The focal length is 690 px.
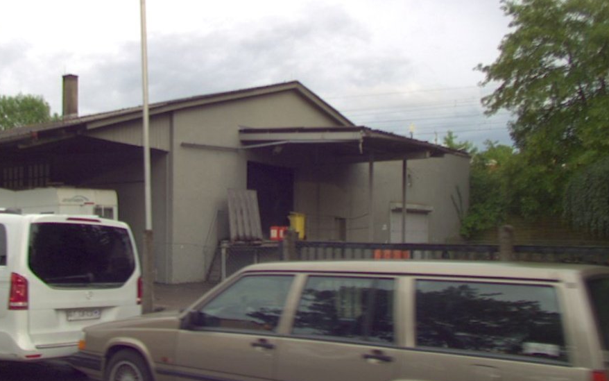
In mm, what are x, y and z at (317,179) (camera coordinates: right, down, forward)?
(431, -408, 26483)

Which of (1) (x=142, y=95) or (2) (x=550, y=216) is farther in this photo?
(2) (x=550, y=216)

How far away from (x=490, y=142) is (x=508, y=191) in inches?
207

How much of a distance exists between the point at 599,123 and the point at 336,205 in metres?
13.6

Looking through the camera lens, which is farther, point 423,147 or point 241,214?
point 423,147

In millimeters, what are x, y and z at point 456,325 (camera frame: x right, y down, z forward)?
(909, 799, 4366)

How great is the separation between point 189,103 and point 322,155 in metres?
7.81

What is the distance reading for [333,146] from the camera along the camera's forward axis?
2539 cm

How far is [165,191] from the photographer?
66.0 ft

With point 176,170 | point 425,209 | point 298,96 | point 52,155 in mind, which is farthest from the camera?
point 425,209

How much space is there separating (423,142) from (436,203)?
12475mm

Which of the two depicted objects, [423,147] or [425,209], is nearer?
[423,147]

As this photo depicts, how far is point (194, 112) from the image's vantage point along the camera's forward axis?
20.9 meters

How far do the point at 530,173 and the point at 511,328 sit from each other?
32649 millimetres

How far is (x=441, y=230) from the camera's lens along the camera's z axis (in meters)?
35.9

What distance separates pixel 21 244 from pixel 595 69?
3218cm

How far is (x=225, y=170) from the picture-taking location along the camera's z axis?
864 inches

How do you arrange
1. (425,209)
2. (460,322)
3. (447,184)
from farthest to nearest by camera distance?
(447,184) > (425,209) > (460,322)

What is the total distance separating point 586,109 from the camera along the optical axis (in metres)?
35.5

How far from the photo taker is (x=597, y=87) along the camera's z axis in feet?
118

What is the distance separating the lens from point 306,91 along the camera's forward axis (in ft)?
83.3

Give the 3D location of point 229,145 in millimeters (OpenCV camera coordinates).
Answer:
(-2412, -1405, 22192)

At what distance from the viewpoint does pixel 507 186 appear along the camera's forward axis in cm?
3755
